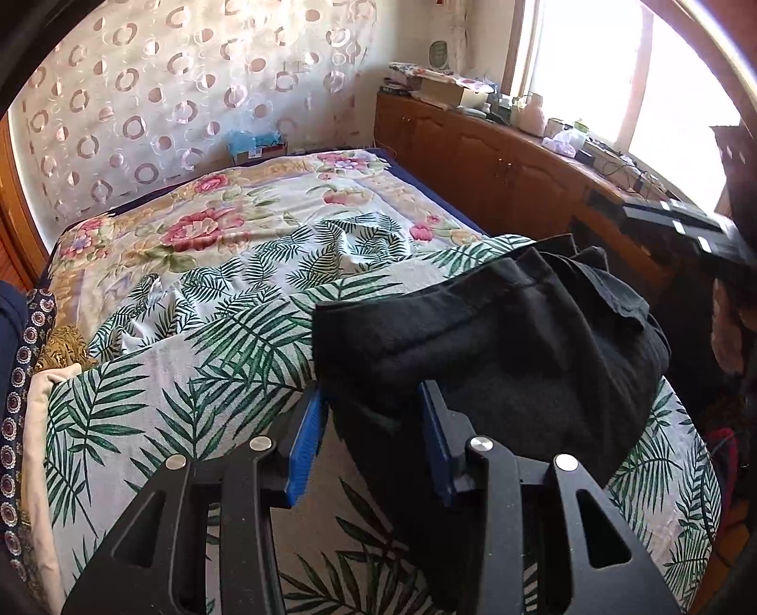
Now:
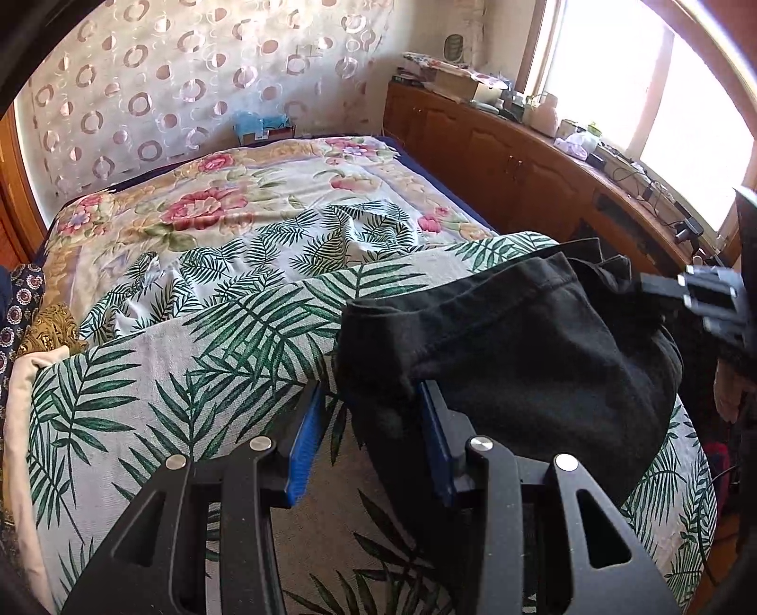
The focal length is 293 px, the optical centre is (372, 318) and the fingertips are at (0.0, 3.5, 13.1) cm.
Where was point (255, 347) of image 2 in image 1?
[248, 356]
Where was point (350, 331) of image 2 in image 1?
[321, 336]
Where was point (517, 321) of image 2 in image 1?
[493, 320]
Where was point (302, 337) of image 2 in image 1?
[289, 345]
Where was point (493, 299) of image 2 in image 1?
[466, 300]
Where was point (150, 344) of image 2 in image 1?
[156, 358]
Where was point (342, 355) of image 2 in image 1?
[317, 358]
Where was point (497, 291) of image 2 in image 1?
[470, 292]
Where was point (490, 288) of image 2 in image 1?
[463, 290]
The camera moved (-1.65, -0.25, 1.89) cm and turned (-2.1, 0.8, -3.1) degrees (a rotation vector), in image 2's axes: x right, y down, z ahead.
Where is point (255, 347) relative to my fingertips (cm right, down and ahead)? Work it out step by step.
In image 1: (248, 356)
Lens distortion: too large to triangulate
Depth by eye ≈ 15.3 cm
Right of the camera ≈ -6.5 cm
Down from the camera ≈ 1.6 cm
Offset = (right, down, depth) - fingertips = (-6.5, 1.6, 15.3) - (0.0, 3.5, 13.1) = (-6.5, -1.9, 2.2) cm
Between the fingers? no
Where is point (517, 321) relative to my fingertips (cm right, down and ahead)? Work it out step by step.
In image 1: (493, 320)
Lens distortion: too large to triangulate
Depth by eye ≈ 13.7 cm
Right of the camera ≈ 7.5 cm
Down from the camera ≈ 0.2 cm
Offset = (right, down, depth) - fingertips = (7.5, 0.2, 13.7) - (0.0, 3.5, 13.1) = (7.5, -3.3, 0.6) cm
Between the fingers? no
